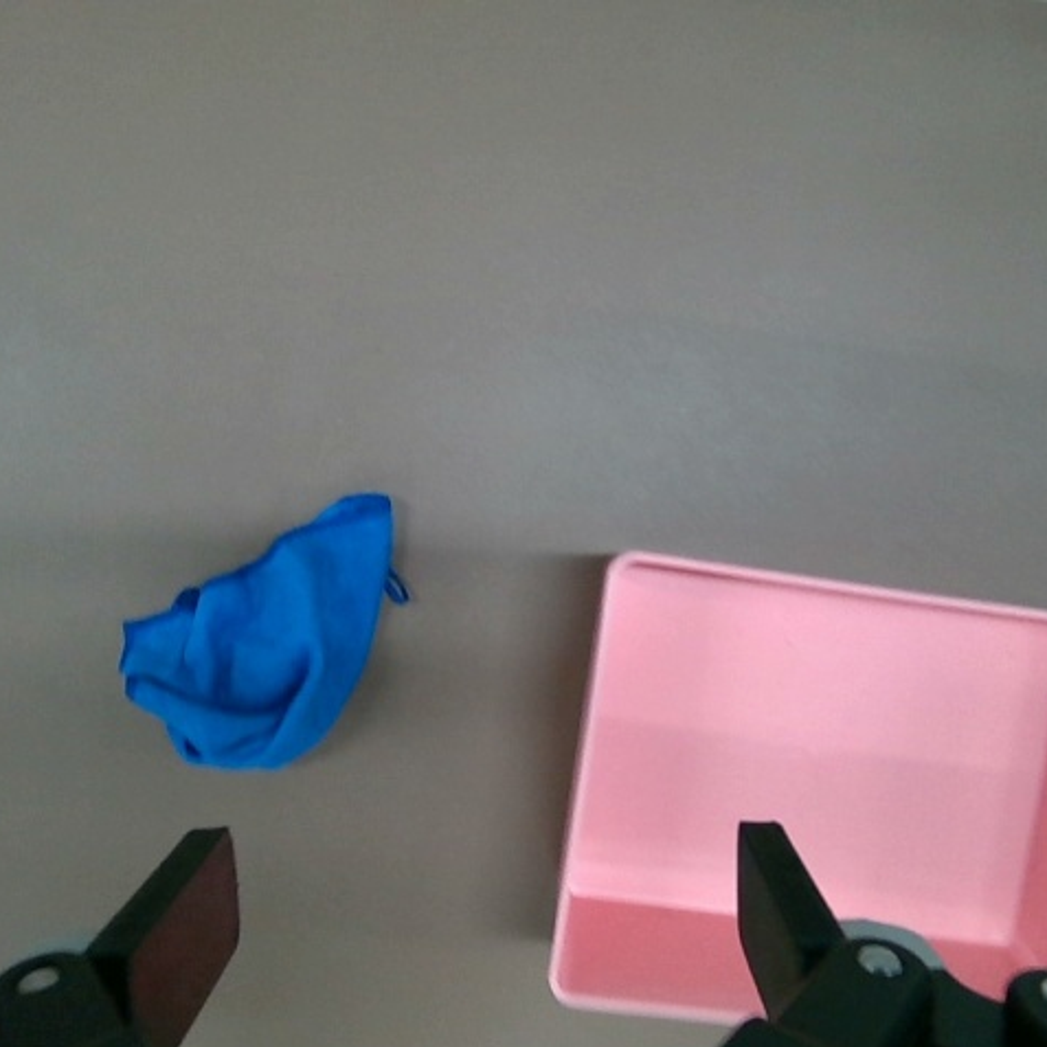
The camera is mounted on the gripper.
(1) To make the centring error on the pink bin seen at (973, 767) worse, should the camera be rotated left or right?
A: right
B: left
Solution: B
(2) Which way does the pink bin seen at (973, 767) travel if it's shoved inward, toward the photo's middle, left or right?
A: left
B: right
Solution: A
(3) A puck slides from the cloth seen at (246, 668) horizontally toward the right border of the image. Will it go over the image's central vertical line?
A: yes
B: no
Solution: A
